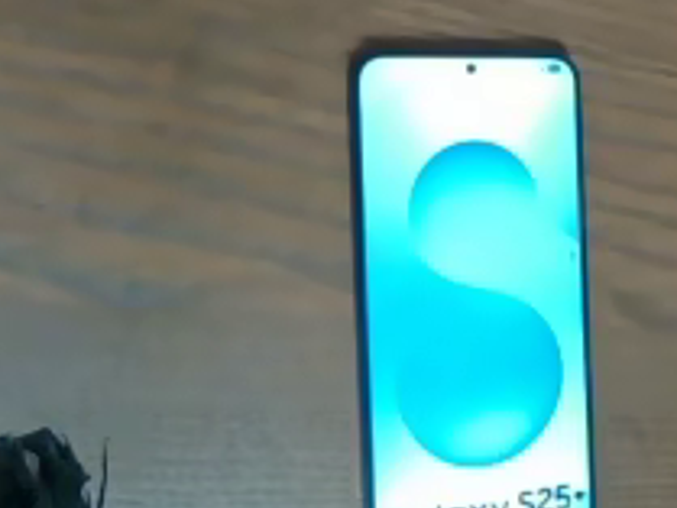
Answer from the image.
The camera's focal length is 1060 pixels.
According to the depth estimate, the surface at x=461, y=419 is 331 millimeters from the camera.
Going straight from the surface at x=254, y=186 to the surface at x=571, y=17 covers 119 millimeters.
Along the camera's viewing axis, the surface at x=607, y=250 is 350 millimeters out.
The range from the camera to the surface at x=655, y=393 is 357 millimeters.
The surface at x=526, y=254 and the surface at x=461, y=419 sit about 55 millimeters from each other.
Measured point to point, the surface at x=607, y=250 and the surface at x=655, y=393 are 53 millimeters apart.
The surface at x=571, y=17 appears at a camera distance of 343 millimeters.
